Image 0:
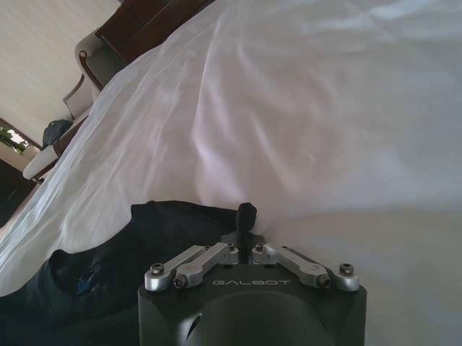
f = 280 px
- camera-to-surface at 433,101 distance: 19cm.
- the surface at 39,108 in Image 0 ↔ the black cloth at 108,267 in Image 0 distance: 408cm.
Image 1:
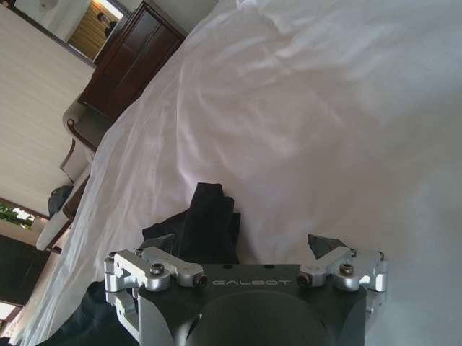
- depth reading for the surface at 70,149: 350cm.
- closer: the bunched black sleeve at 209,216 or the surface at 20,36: The bunched black sleeve at 209,216.
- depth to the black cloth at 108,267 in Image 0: 30cm.
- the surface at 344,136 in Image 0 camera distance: 22cm.
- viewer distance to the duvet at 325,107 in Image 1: 30cm.
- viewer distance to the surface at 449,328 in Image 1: 14cm.
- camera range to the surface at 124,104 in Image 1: 285cm.
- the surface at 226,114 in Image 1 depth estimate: 47cm.
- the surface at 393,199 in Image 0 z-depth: 17cm.
